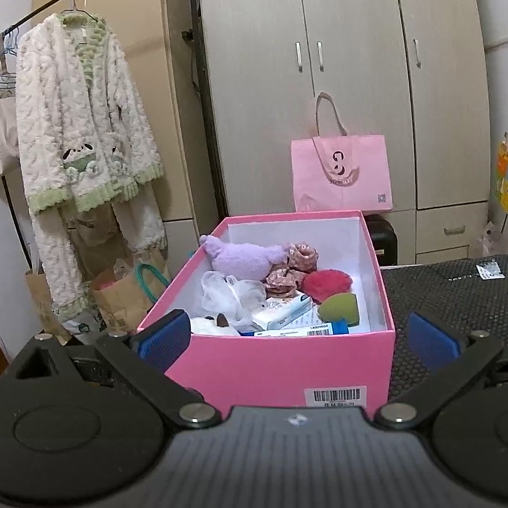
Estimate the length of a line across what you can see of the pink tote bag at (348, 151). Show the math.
Real size ≈ 30.9 cm
Endpoints: (291, 155), (385, 149)
Apparent size = √((385 - 291)² + (155 - 149)²) = 94 px
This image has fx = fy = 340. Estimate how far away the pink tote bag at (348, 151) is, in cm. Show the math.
Depth = focal length × real size / apparent size = 340 × 30.9 / 94 = 111.8 cm
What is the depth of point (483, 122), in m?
1.151
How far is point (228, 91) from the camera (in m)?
1.085
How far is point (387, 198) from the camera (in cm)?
106.7
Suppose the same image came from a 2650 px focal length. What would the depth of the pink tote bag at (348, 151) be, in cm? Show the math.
Depth = focal length × real size / apparent size = 2650 × 30.9 / 94 = 871.1 cm
